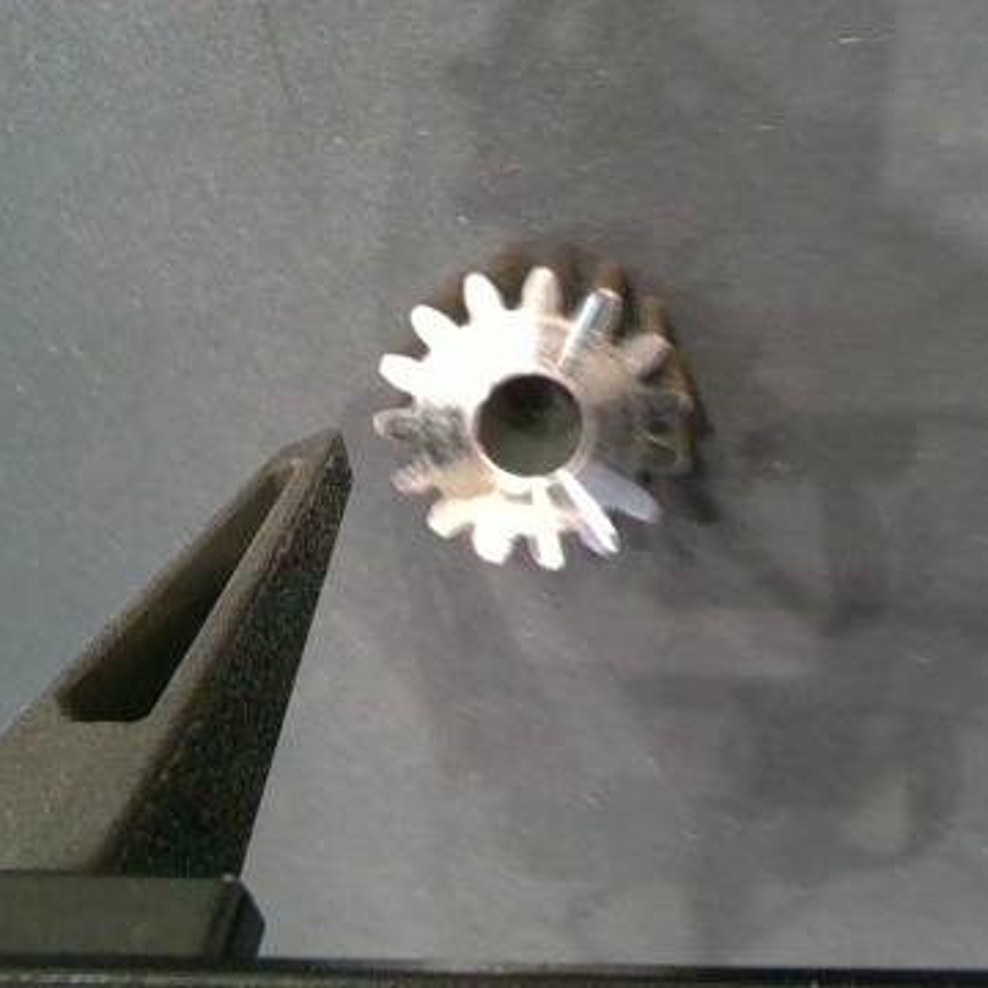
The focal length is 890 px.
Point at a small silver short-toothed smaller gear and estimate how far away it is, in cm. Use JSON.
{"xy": [533, 421], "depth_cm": 12.9}
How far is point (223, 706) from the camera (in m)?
0.083
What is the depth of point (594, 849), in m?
0.186
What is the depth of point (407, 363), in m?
0.125
